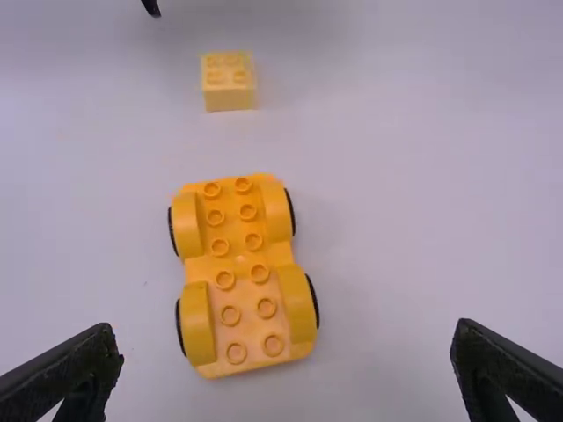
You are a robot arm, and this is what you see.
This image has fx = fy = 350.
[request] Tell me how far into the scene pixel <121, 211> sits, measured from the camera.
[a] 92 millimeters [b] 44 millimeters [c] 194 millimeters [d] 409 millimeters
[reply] c
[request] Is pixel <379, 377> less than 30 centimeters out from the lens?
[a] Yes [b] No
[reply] a
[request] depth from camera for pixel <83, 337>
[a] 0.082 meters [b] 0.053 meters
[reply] a
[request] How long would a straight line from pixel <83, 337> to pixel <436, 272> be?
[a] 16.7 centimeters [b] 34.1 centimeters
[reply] a
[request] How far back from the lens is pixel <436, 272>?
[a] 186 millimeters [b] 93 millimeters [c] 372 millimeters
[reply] a
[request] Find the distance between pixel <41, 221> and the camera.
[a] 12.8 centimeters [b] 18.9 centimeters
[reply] b
